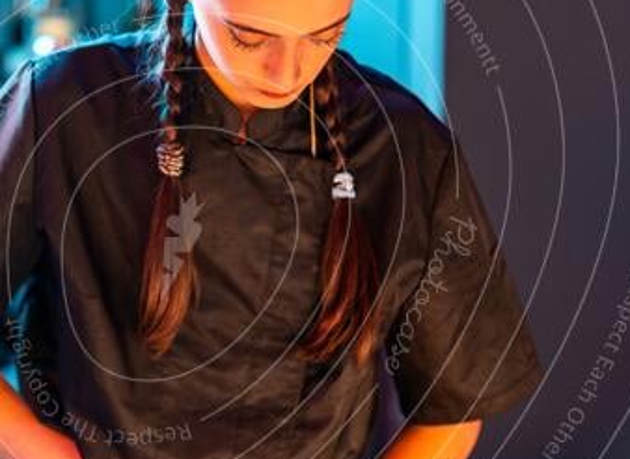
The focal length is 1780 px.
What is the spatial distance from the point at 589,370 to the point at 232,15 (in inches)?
36.9

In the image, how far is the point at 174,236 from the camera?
1280mm

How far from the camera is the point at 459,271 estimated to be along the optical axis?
51.0 inches

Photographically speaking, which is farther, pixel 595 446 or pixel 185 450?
pixel 595 446

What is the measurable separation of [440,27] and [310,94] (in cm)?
50

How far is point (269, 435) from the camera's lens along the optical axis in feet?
4.28

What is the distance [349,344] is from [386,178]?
124mm

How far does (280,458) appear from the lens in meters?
1.31

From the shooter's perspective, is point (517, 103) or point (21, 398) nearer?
point (21, 398)

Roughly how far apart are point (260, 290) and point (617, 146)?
77 cm

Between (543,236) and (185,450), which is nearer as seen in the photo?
(185,450)

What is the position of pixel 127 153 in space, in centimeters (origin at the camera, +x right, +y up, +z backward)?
(-13, 5, -127)

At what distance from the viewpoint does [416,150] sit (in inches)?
51.3

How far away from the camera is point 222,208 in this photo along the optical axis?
1.29m

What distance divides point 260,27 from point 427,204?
20 cm

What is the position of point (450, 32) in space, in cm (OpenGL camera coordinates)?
(13, 19, -179)

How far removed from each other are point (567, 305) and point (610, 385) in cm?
12

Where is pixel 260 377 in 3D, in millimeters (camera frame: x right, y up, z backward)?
(-40, -108, -1296)

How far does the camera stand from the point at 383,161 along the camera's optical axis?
1306mm

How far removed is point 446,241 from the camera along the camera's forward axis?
1.29 metres

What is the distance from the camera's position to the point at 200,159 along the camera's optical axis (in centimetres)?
129
